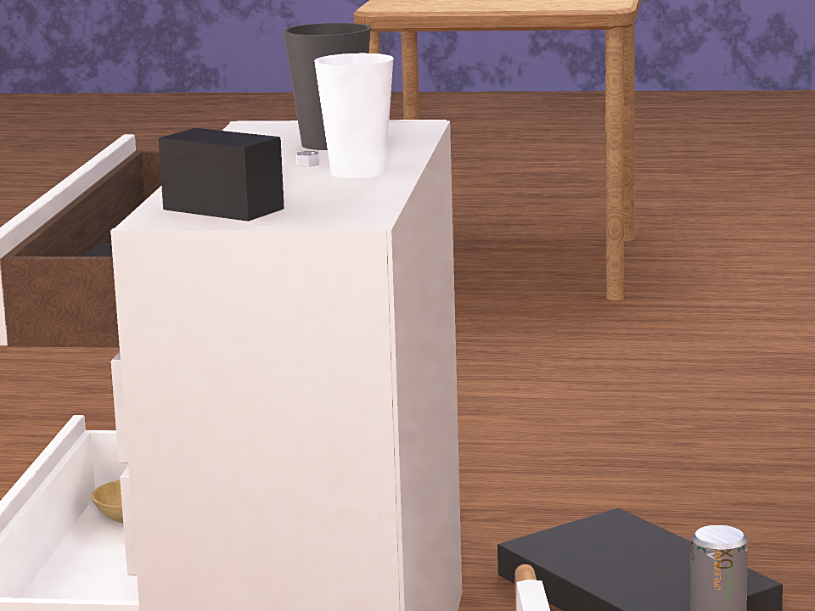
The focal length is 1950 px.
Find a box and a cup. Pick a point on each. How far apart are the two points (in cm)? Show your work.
Box: pixel (222, 173), depth ≈ 153.5 cm
Cup: pixel (356, 111), depth ≈ 165.1 cm
Gap in the image plane ≈ 11.9 cm
Depth gap = 165.1 - 153.5 = 11.6 cm
Distance = √(gap in the image plane² + depth gap²) = √(11.9² + 11.6²) = 16.6 cm
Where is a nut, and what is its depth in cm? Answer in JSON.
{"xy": [307, 159], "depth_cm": 172.2}
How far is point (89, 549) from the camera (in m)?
1.915
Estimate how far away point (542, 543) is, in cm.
207.9
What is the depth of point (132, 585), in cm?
183.0
